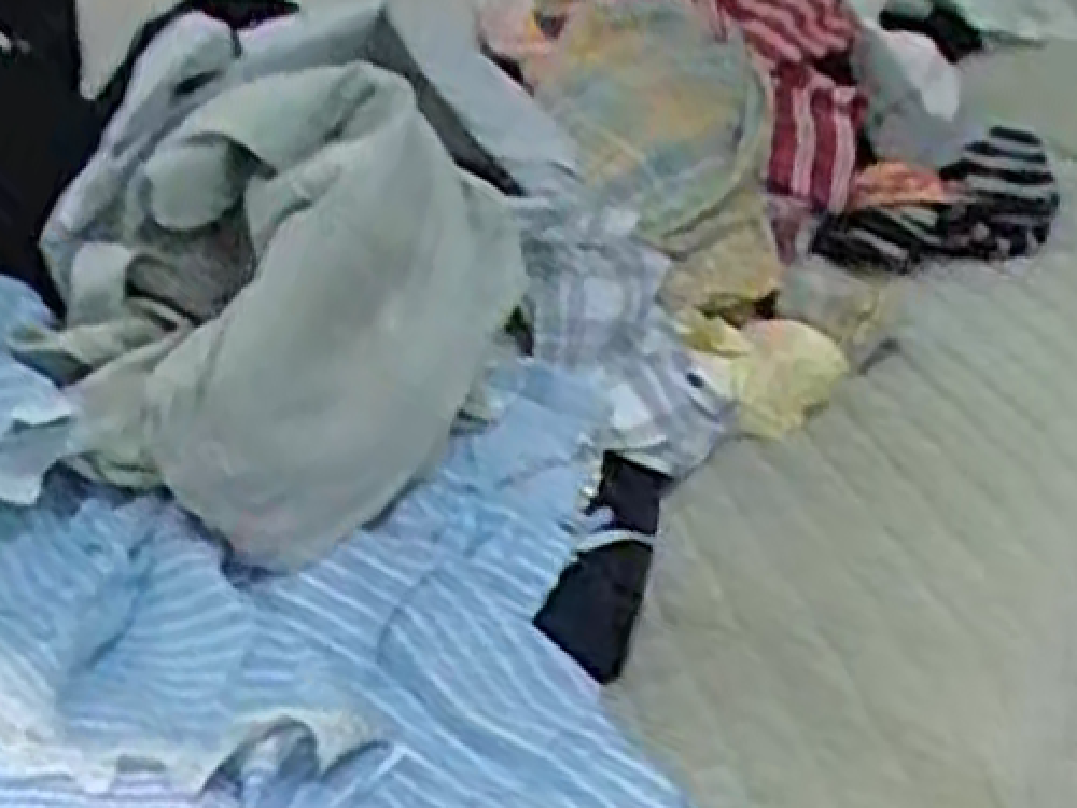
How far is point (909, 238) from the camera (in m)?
1.173
